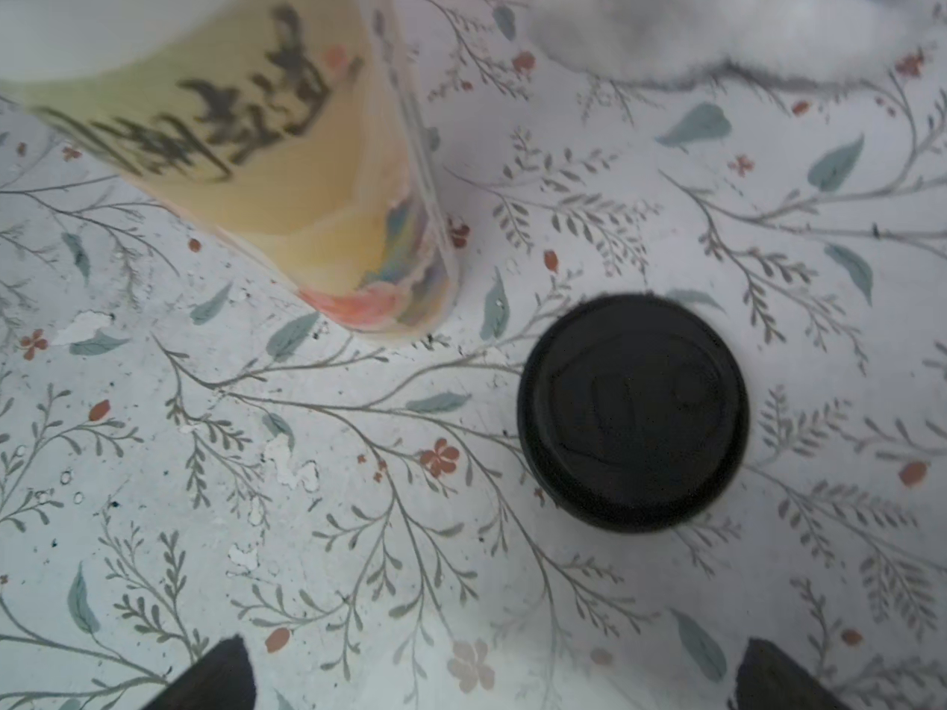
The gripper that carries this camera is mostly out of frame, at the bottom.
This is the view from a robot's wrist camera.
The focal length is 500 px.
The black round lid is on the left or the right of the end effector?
Measured against the claw, the black round lid lies right.

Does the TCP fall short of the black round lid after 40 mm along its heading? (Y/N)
Y

